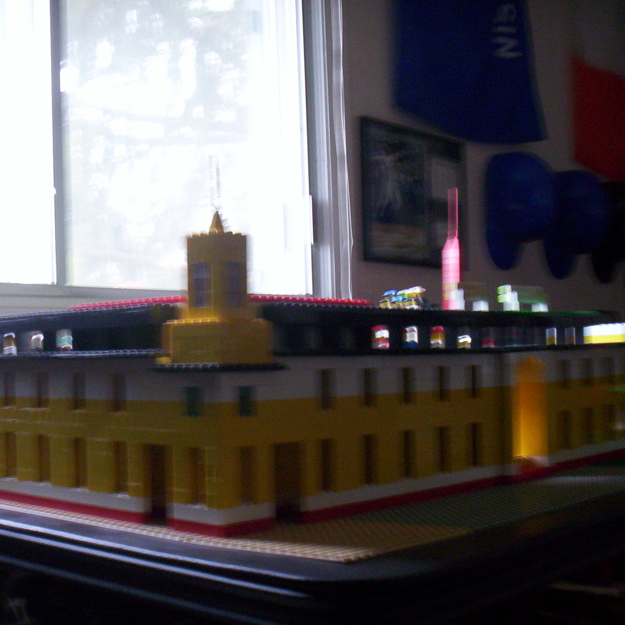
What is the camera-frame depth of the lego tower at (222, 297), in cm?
65.6
